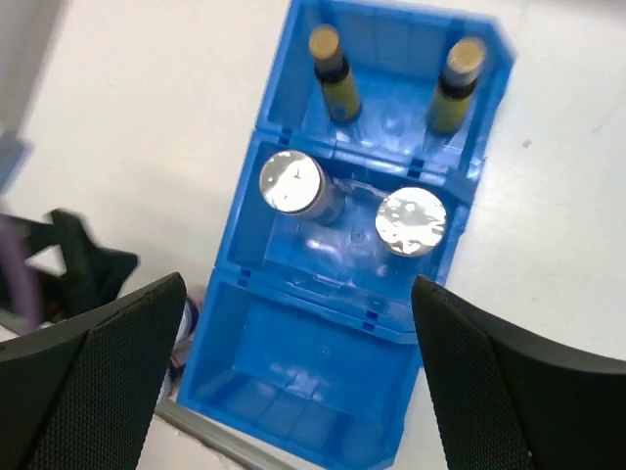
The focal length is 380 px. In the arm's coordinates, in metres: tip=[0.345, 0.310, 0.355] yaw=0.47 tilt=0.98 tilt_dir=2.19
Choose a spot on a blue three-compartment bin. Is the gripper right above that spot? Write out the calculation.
Blue three-compartment bin: at (305, 361)
Where the gripper would land: (370, 274)
Error right in the picture ≈ -0.083 m
Error up in the picture ≈ -0.112 m
Picture right, in the arm's axes = (cos(yaw), sin(yaw)) = (cos(0.47), sin(0.47)) = (0.892, 0.453)
Picture up, in the arm's axes = (-sin(yaw), cos(yaw)) = (-0.453, 0.892)
Move = error right · picture right + error up · picture up = -0.083 · (0.892, 0.453) + (-0.112) · (-0.453, 0.892) = (-0.023, -0.138) m
New position = tip + move = (0.345, 0.310) + (-0.023, -0.138) = (0.322, 0.172) m
Distance to move = √((-0.023)² + (-0.138)²) = 0.140 m
Lined up (within 0.02 m)? 0.140 ≥ 0.02, so no
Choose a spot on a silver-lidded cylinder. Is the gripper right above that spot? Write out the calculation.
Silver-lidded cylinder: at (294, 185)
Where the gripper would land: (370, 274)
Error right in the picture ≈ -0.054 m
Error up in the picture ≈ 0.081 m
Picture right, in the arm's axes = (cos(yaw), sin(yaw)) = (cos(0.47), sin(0.47)) = (0.892, 0.453)
Picture up, in the arm's axes = (-sin(yaw), cos(yaw)) = (-0.453, 0.892)
Move = error right · picture right + error up · picture up = -0.054 · (0.892, 0.453) + 0.081 · (-0.453, 0.892) = (-0.085, 0.048) m
New position = tip + move = (0.345, 0.310) + (-0.085, 0.048) = (0.260, 0.358) m
Distance to move = √((-0.085)² + 0.048²) = 0.098 m
Lined up (within 0.02 m)? 0.098 ≥ 0.02, so no
